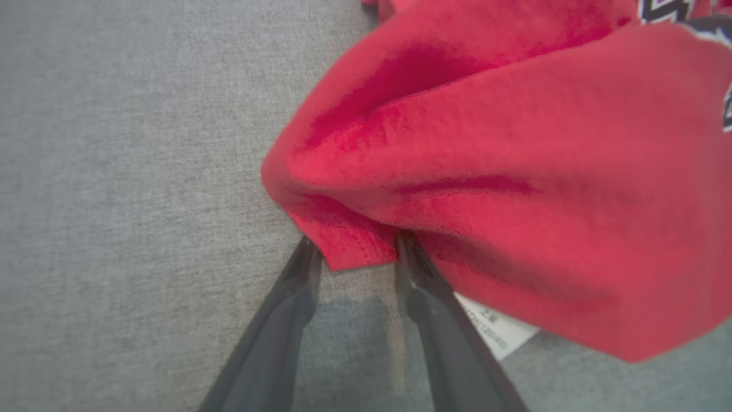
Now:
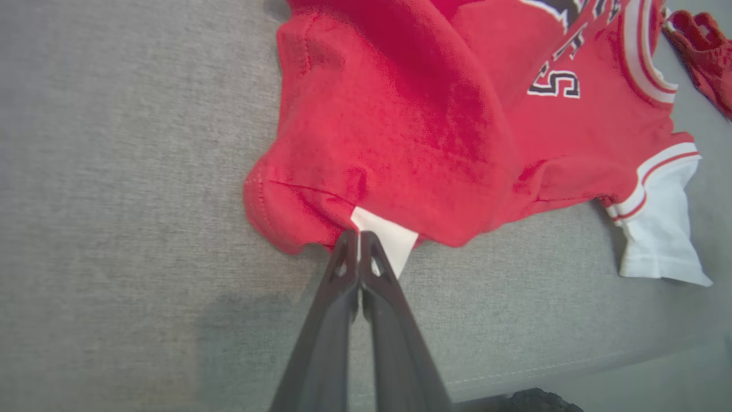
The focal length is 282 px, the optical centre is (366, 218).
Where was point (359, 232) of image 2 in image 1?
moved
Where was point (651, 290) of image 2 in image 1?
out of view
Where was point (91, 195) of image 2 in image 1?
out of view
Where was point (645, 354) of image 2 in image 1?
out of view
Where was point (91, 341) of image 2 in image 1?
out of view
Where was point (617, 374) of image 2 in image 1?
out of view
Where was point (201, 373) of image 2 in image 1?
out of view
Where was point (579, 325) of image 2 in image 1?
out of view
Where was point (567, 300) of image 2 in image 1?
out of view
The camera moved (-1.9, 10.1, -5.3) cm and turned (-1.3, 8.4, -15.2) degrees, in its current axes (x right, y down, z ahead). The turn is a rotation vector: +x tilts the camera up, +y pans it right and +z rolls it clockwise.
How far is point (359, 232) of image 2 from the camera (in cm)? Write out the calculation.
Match in image 1: it moved, so can't triangulate
Depth ≈ 10.9 cm
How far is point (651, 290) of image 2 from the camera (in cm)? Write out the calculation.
Match in image 1: out of view, so can't triangulate
Depth ≈ 22.1 cm
